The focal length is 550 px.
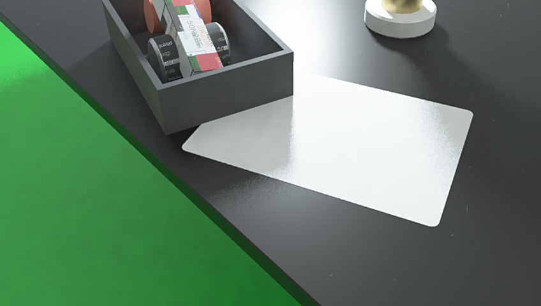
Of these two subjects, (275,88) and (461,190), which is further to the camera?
(275,88)

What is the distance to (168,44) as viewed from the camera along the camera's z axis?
80.0 cm

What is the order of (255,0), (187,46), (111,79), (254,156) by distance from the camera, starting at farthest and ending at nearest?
(255,0)
(111,79)
(187,46)
(254,156)

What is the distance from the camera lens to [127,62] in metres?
0.873

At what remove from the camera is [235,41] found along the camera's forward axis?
0.944 m

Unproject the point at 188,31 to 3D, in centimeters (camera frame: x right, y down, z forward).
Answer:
(-11.8, -17.5, 79.6)

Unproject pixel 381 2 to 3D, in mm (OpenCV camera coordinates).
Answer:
(192, -262, 960)

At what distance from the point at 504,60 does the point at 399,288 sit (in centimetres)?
49.4

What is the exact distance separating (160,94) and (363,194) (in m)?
0.289

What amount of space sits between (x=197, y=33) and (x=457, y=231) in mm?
448

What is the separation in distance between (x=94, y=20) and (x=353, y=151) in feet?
1.891

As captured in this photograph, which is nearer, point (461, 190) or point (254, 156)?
point (461, 190)

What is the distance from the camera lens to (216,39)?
2.691 feet

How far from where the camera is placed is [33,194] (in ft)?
5.020

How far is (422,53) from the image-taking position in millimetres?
908

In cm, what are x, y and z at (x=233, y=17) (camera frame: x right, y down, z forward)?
(-6.3, -22.8, 92.6)

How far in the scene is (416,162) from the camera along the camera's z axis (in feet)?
2.321

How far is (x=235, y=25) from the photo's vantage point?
3.044ft

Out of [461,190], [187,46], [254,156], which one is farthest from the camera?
[187,46]

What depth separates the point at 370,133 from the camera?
2.473 ft

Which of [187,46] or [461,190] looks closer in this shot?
[461,190]

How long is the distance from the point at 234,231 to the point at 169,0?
379mm

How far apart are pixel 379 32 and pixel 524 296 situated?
1.752 ft
